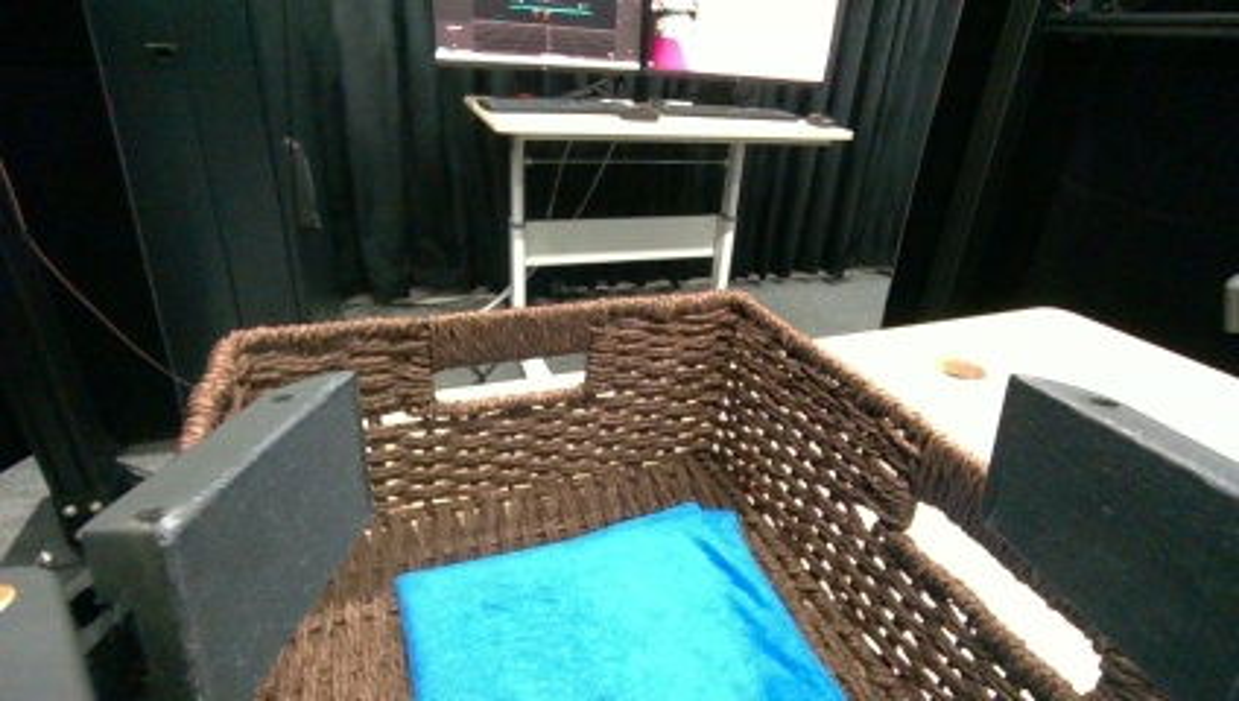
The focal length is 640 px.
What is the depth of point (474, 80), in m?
2.05
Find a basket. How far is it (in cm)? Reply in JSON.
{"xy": [720, 416], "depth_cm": 38.8}
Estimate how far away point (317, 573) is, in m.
0.08
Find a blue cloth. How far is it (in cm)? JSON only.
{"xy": [635, 611], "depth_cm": 27.4}
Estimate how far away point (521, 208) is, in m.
1.95
